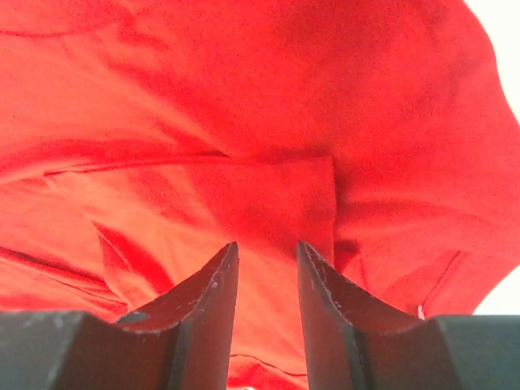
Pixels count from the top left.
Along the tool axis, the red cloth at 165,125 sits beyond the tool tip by 49 mm.
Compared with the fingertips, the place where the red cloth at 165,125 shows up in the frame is higher.
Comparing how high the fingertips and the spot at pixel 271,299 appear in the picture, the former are higher.
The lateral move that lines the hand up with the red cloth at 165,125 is 47 mm to the left.
